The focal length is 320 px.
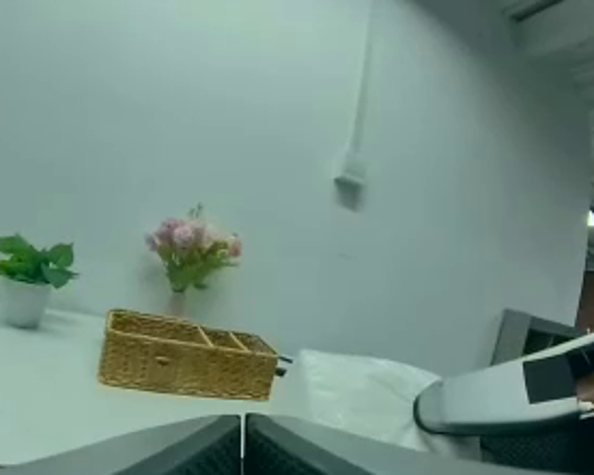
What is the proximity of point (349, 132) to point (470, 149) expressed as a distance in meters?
0.676

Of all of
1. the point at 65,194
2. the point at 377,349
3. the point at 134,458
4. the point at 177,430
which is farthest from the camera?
the point at 377,349

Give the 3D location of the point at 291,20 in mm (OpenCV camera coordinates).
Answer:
(1, -762, 1040)

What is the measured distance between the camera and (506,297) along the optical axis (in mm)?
1563

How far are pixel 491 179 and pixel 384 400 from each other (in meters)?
1.658

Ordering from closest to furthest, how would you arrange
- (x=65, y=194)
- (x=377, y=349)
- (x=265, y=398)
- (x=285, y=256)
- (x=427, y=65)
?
(x=265, y=398) < (x=65, y=194) < (x=285, y=256) < (x=377, y=349) < (x=427, y=65)

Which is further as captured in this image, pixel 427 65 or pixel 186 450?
pixel 427 65

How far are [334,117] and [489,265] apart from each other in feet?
3.377

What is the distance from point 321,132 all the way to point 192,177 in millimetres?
460

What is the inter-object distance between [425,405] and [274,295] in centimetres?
86.9

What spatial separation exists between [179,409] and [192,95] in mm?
836

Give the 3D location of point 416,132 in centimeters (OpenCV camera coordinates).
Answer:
(48.0, -42.0, 127.0)

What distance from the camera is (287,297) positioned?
101.7 centimetres

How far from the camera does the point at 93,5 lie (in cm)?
75.7

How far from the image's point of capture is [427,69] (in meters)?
1.318

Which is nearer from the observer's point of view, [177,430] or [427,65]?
[177,430]

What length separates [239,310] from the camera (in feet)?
3.107

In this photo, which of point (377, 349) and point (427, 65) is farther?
point (427, 65)

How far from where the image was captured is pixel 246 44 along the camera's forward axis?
967mm

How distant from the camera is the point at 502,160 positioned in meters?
1.543

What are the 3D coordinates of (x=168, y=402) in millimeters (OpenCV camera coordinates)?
(-203, 271, 461)

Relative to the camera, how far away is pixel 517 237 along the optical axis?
1599 millimetres

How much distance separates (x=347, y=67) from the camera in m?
1.133
